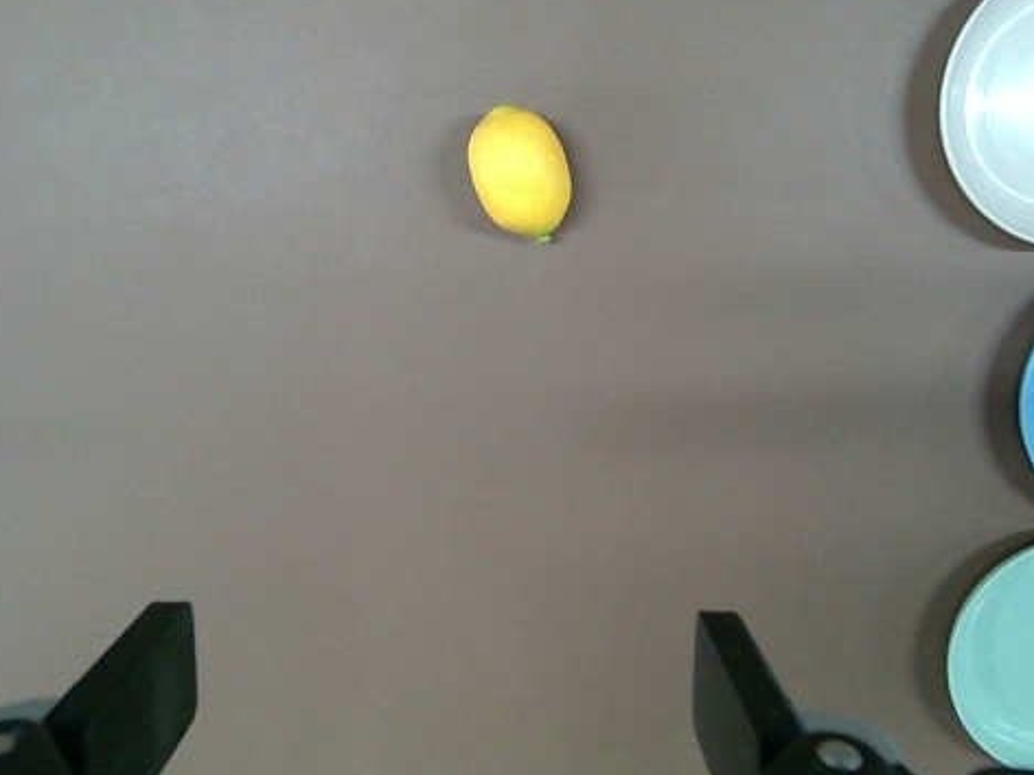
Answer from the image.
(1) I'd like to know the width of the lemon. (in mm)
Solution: 62
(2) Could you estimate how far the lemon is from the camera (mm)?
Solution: 532
